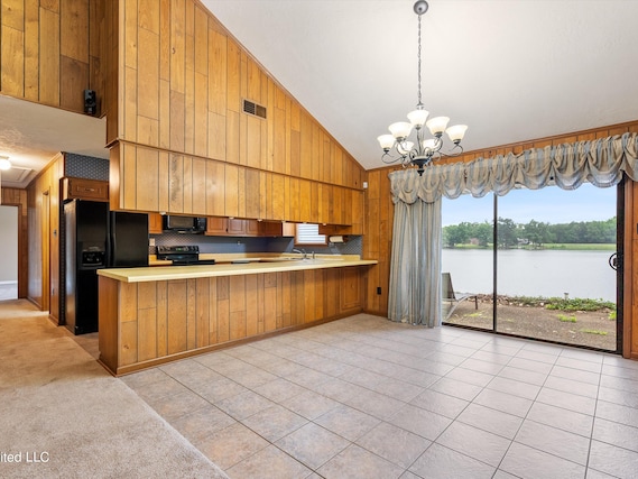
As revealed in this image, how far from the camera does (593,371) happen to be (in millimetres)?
3340

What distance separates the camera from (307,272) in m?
4.94

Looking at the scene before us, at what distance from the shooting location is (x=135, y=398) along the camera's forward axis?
2.58 metres

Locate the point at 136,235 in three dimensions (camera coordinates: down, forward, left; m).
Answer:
(-0.06, 4.69, 2.61)

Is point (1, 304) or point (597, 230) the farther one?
point (1, 304)

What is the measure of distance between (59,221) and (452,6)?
5.61 m

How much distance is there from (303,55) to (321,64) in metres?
0.23

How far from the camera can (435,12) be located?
3.08 m

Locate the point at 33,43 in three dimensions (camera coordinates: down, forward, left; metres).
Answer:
(-1.87, 3.10, 2.73)

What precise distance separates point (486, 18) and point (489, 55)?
40 cm

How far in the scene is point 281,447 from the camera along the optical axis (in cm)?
202

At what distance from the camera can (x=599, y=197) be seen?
163 inches

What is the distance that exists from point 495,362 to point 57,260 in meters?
5.95

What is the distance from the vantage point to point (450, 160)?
16.2ft

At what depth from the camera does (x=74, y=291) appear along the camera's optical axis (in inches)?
174

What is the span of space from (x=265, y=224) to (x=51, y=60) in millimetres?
4028

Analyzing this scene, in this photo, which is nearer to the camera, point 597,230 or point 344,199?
point 597,230

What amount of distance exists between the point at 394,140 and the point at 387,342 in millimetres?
2467

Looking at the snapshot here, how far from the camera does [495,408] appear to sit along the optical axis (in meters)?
2.56

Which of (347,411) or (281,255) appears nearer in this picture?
(347,411)

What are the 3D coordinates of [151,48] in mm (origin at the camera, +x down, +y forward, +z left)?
(-1862, 3213, 1634)

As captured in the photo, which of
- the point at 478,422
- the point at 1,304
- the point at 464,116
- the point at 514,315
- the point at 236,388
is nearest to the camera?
the point at 478,422

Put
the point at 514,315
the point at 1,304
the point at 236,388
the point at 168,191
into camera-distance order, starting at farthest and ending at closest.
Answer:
the point at 1,304
the point at 514,315
the point at 168,191
the point at 236,388
